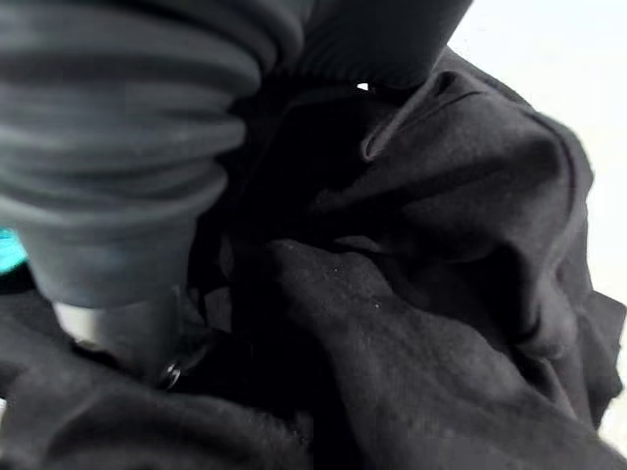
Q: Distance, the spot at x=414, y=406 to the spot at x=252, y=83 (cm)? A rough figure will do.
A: 8 cm
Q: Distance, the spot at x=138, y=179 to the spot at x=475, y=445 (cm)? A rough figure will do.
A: 9 cm
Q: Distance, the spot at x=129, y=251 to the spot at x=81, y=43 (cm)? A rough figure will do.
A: 4 cm
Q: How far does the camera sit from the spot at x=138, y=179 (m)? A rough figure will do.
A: 0.07 m
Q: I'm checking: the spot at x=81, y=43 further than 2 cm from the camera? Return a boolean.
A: true
